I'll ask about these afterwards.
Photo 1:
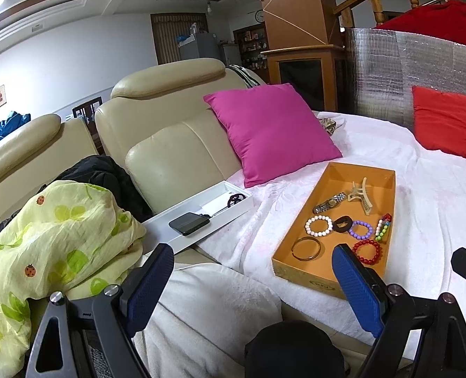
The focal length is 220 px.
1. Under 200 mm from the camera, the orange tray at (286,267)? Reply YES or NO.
NO
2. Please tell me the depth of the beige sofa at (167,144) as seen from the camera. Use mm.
659 mm
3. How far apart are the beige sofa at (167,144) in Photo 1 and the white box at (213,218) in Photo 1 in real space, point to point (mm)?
304 mm
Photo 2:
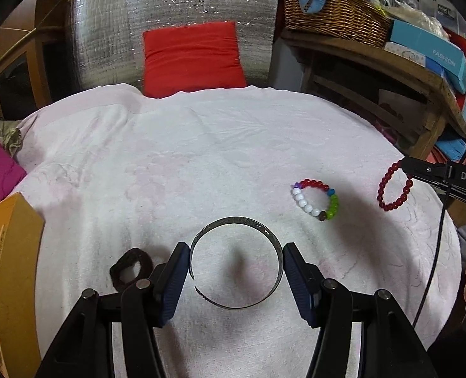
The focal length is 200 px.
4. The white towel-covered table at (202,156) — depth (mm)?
273 mm
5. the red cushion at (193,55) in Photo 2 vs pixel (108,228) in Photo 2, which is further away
The red cushion at (193,55) in Photo 2
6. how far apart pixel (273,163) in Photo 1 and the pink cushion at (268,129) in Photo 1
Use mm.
109 mm
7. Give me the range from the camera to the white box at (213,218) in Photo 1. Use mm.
518 mm
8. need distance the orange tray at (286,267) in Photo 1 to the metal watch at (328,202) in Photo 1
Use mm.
241 mm
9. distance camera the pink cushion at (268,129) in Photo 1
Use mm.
655 mm
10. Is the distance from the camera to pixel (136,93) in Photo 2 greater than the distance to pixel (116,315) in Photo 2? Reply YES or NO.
YES
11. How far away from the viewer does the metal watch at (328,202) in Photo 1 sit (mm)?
502 mm
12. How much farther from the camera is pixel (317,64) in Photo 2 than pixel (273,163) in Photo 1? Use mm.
195 mm
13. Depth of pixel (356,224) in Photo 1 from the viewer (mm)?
422 mm
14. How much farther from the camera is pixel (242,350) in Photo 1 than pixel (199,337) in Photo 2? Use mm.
188 mm
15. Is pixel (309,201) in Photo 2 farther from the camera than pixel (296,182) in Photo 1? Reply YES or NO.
NO
